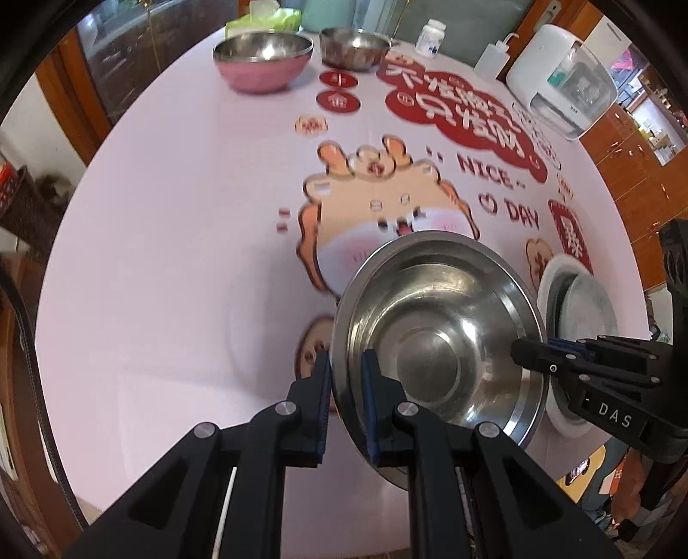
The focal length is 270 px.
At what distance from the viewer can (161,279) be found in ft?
0.566

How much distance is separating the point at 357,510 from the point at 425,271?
7.21 inches

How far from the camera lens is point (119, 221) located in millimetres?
176

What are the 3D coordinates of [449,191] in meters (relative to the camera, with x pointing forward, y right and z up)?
(0.251, 0.114, 0.107)

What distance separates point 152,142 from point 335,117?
216mm

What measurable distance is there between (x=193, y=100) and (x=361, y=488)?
1.482 feet

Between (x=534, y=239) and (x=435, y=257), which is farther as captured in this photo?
(x=534, y=239)

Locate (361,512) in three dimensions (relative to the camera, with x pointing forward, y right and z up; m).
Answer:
(0.149, 0.015, -0.168)

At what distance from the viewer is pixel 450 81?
36.5cm

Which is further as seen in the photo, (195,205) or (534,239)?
(534,239)

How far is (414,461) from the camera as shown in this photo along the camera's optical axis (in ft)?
0.198

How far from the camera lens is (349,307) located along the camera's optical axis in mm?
120

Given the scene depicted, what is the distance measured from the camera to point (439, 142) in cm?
27.7

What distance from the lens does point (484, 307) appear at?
0.560 feet

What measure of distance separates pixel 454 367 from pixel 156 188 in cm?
30.1

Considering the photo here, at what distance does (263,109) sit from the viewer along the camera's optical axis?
0.244 metres

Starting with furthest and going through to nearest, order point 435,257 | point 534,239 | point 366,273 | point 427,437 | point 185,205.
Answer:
point 534,239
point 185,205
point 435,257
point 366,273
point 427,437

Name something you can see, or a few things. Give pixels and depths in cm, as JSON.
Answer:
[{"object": "tabletop", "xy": [171, 240], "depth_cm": 18.2}]
